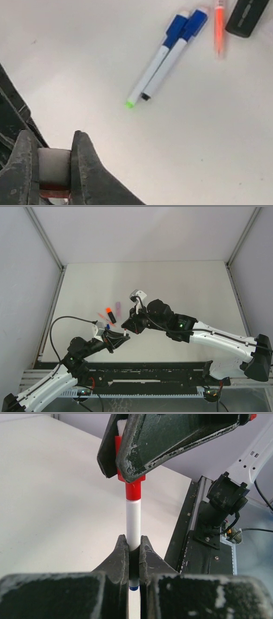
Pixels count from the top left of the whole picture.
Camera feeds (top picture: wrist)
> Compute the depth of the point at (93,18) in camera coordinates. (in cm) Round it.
45 cm.
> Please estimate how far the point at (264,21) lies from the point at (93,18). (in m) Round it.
0.18 m.
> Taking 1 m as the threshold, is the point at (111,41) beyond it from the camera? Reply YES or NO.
NO.
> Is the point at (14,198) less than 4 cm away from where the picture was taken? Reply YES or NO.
NO.
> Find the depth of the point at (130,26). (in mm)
440 mm.
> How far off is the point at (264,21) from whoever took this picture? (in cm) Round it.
41 cm.
